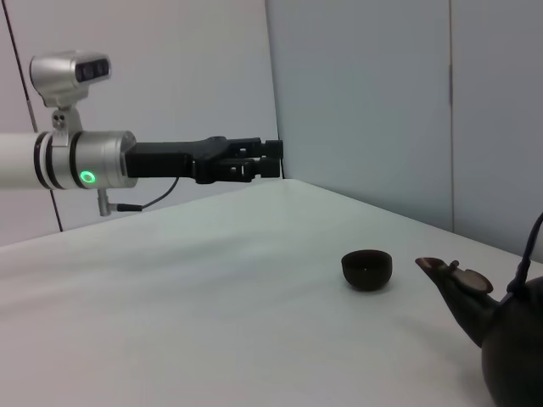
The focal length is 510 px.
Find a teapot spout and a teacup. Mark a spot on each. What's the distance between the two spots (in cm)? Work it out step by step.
Teapot spout: pixel (452, 281), depth ≈ 34.0 cm
Teacup: pixel (366, 269), depth ≈ 50.9 cm
Gap in the image plane ≈ 3.0 cm
Depth gap = 50.9 − 34.0 = 16.9 cm
Distance = √(gap in the image plane² + depth gap²) = √(3.0² + 16.9²) = 17.2 cm
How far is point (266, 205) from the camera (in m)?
0.836
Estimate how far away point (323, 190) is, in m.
0.890
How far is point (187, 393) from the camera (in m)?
0.394
